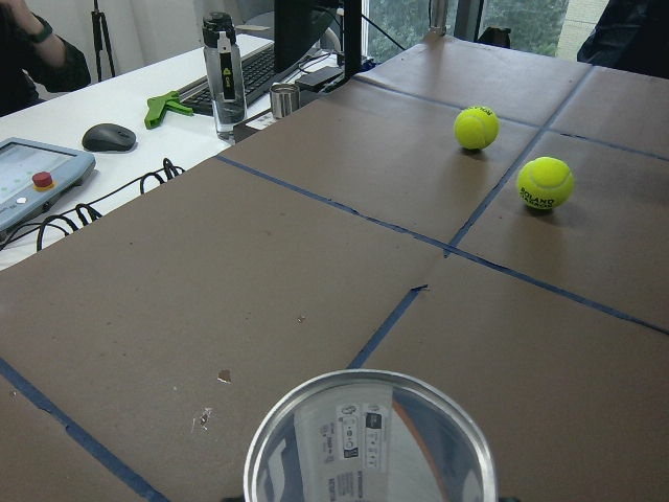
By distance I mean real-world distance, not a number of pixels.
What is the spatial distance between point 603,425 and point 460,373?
0.395 ft

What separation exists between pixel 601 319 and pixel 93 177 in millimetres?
849

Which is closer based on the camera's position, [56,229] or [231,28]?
[56,229]

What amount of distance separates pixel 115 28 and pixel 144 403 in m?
2.487

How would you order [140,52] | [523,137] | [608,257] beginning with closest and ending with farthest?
[608,257] < [523,137] < [140,52]

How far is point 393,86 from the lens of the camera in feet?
3.239

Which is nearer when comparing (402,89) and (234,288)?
(234,288)

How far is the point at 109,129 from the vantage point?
3.224 ft

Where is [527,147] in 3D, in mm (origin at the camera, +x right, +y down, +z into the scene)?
(311, -171, 786)

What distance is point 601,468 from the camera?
14.69 inches

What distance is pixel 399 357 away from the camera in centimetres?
45.5

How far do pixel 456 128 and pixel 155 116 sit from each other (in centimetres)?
67.1

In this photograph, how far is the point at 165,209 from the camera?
0.643 m

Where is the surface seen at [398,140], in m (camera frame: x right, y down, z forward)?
(0.105, -0.187, 0.802)

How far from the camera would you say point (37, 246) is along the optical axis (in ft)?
2.188

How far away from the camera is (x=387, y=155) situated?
0.764m

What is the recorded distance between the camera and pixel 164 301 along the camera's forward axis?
1.679 feet

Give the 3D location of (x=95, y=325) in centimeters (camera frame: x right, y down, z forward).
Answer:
(-23.8, 7.2, 48.4)

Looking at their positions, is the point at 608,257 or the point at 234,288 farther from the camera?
the point at 608,257

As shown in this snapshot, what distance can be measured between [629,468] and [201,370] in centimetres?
36.1

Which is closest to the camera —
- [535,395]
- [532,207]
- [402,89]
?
[535,395]

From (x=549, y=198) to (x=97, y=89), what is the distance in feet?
3.692

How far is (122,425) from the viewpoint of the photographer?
0.400 metres
